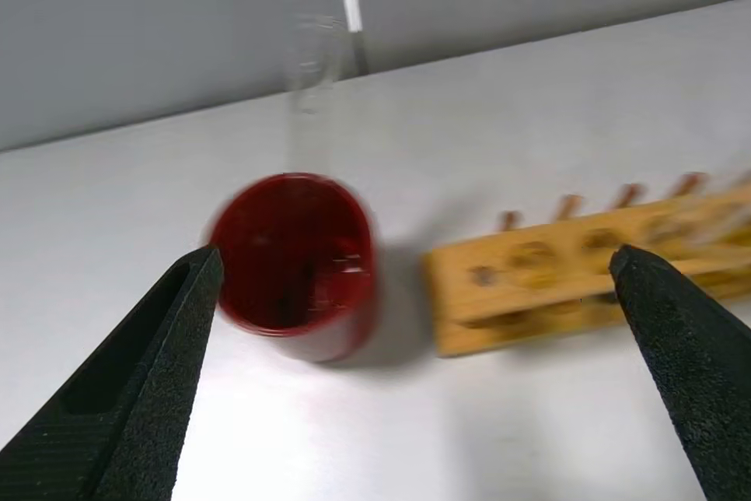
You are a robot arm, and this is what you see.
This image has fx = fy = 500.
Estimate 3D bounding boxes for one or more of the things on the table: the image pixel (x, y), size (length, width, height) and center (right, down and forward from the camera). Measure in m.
red cup: [297, 252], [0.081, 0.076, 0.090], [-0.035, 0.018, 0.271] m

